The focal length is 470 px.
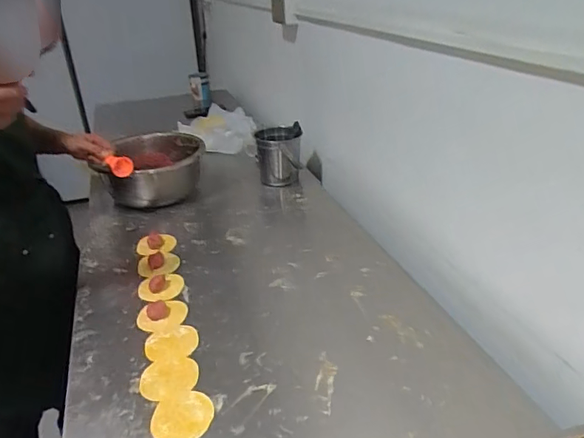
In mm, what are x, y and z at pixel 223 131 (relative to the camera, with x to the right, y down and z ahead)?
(-212, -271, 1452)

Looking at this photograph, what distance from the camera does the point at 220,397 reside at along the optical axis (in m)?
0.649

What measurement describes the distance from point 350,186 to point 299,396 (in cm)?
66.2

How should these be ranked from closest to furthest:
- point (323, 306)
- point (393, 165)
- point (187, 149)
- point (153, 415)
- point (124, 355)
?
1. point (153, 415)
2. point (124, 355)
3. point (323, 306)
4. point (393, 165)
5. point (187, 149)

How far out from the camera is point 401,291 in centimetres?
82.5

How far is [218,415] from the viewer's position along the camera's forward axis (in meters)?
0.625

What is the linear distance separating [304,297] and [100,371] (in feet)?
1.135

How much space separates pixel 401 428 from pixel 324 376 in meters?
0.123

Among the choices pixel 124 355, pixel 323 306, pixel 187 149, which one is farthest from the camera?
pixel 187 149

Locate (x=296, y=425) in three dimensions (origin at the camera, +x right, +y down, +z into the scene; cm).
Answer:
(0.6, 26.7, 60.8)

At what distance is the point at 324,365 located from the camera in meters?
0.688

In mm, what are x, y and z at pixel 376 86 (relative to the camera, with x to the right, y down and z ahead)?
(203, -318, 1123)

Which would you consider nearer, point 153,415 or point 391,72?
point 153,415

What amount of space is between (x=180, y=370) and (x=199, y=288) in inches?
8.32

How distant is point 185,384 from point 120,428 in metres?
0.098

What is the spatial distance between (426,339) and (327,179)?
0.577 meters

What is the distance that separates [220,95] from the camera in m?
1.859

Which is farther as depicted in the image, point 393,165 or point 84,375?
point 393,165

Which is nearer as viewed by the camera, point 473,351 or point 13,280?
point 473,351

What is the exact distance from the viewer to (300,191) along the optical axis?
119.1 centimetres

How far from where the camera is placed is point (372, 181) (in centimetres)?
116.8

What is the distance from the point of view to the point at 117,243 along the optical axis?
1034 millimetres

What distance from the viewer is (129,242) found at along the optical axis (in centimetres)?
103.6
